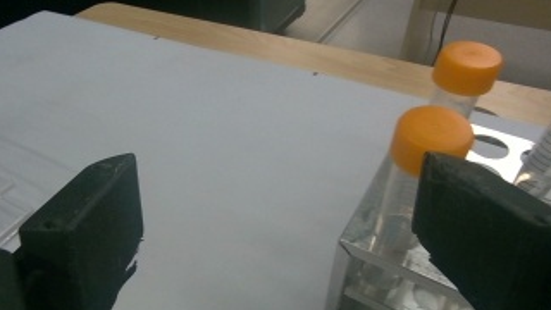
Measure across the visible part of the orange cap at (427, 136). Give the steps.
Physical size ≈ 2.2 cm
Edges: (389, 153), (465, 120)
Apparent size = √((465 − 389)² + (153 − 120)²) = 83 px
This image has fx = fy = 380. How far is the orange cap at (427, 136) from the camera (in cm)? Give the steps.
Depth = focal length × physical size / apparent size = 380 × 2.2 / 83 = 10.1 cm
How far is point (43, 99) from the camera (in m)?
0.357
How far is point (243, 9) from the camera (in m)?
1.462
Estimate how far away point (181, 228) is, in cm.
24.3
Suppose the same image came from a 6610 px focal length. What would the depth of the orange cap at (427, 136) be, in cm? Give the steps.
Depth = focal length × physical size / apparent size = 6610 × 2.2 / 83 = 175.2 cm
